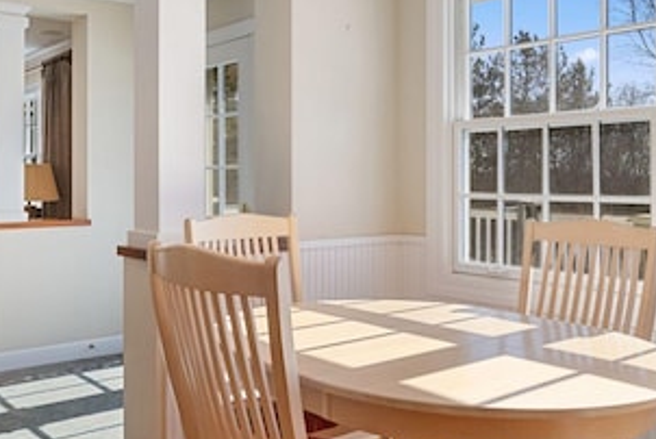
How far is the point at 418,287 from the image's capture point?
338cm

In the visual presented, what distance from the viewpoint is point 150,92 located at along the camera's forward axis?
2.68 meters

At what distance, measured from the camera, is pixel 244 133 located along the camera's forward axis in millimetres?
4301

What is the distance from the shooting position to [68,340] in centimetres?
470

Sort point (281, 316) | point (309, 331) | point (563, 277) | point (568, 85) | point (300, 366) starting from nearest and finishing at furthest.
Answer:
1. point (281, 316)
2. point (300, 366)
3. point (309, 331)
4. point (563, 277)
5. point (568, 85)

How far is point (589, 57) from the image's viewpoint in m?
2.83

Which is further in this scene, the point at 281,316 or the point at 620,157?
the point at 620,157

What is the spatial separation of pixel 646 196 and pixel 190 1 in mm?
1807

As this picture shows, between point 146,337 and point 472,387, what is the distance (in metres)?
1.57

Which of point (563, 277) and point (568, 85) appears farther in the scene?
point (568, 85)

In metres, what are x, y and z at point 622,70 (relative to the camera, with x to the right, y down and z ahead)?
(1.07, -0.55, 2.73)

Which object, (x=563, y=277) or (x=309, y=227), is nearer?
(x=563, y=277)

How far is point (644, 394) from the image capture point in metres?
1.51

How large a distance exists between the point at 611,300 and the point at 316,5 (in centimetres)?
164

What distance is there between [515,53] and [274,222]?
1255 millimetres

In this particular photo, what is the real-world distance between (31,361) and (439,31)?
320 centimetres

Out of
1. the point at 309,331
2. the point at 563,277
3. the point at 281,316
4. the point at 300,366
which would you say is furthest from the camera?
the point at 563,277

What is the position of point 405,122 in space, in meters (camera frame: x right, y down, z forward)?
(0.35, -0.45, 3.39)

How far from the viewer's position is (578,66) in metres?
2.87

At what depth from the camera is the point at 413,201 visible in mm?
3376

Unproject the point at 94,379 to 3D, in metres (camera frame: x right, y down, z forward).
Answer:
(-1.38, 0.93, 4.27)

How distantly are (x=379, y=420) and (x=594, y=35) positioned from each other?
1936 mm

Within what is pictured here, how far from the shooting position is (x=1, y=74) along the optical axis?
4418mm
